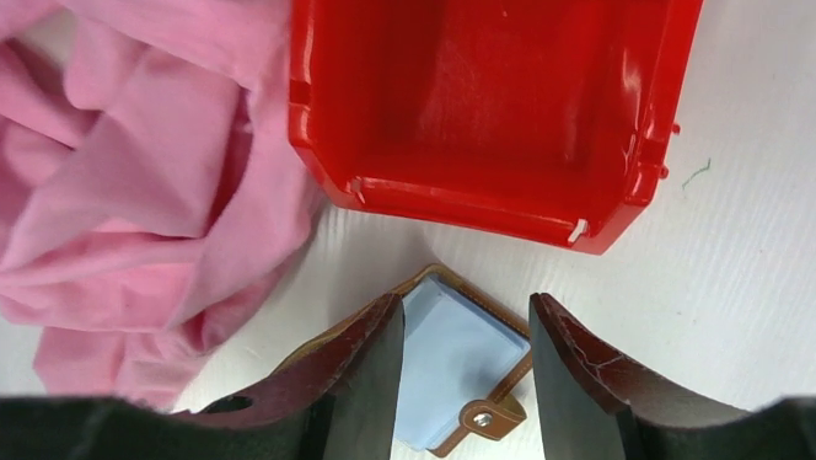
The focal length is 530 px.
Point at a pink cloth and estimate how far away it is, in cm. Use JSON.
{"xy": [134, 192], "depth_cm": 21.2}
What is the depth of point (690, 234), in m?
0.252
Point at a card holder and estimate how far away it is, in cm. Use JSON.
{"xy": [467, 348], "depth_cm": 28.8}
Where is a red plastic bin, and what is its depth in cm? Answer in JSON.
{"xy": [486, 86], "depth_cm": 23.7}
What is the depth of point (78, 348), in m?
0.297
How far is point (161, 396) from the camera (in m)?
0.304
